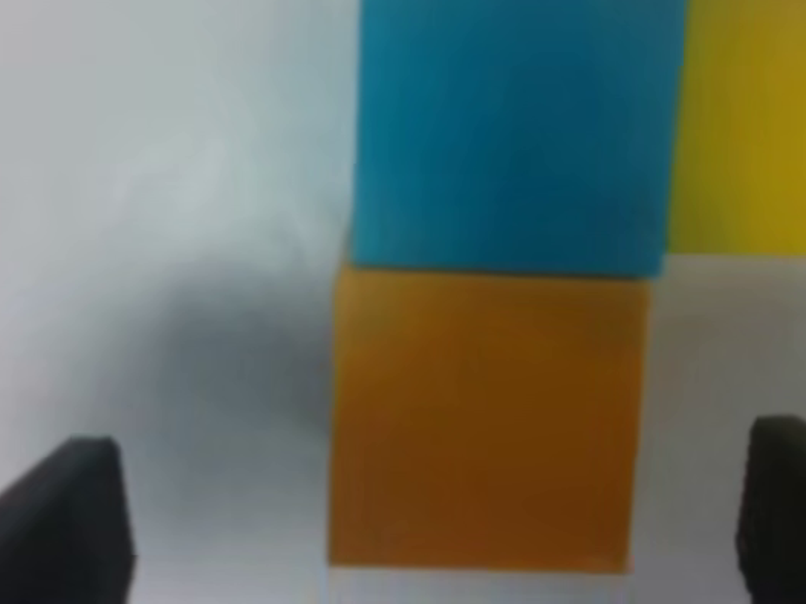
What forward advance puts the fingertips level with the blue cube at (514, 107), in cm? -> 1.0 cm
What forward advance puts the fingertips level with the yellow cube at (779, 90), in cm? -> 2.1 cm
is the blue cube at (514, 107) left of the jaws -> no
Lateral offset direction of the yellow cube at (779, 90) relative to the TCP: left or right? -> right
